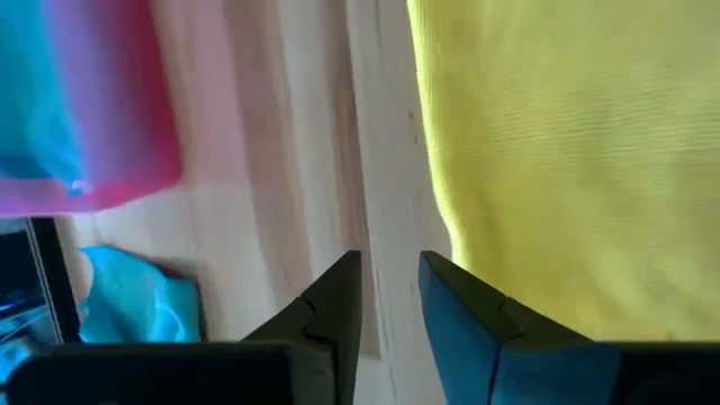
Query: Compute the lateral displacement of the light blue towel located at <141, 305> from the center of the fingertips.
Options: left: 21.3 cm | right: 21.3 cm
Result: left: 21.3 cm
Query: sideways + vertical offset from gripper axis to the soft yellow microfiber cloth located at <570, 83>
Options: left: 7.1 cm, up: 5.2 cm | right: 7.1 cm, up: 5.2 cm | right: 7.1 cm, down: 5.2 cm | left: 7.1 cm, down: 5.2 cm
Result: right: 7.1 cm, up: 5.2 cm
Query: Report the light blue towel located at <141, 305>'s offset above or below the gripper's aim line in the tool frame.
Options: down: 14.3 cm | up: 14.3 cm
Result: down: 14.3 cm
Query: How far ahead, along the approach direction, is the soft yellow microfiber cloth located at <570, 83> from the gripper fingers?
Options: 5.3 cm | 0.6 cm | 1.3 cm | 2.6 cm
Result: 5.3 cm
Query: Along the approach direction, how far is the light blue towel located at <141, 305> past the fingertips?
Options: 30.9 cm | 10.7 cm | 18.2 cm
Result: 18.2 cm
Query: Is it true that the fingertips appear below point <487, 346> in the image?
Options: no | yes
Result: no
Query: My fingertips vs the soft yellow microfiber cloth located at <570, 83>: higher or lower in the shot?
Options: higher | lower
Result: lower
